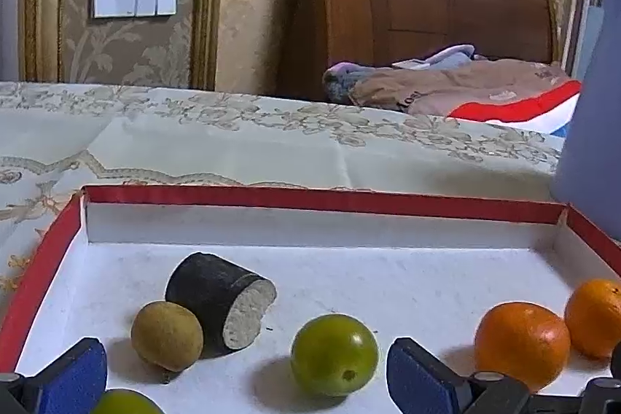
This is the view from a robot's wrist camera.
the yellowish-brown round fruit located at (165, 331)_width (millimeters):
29
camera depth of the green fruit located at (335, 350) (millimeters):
201
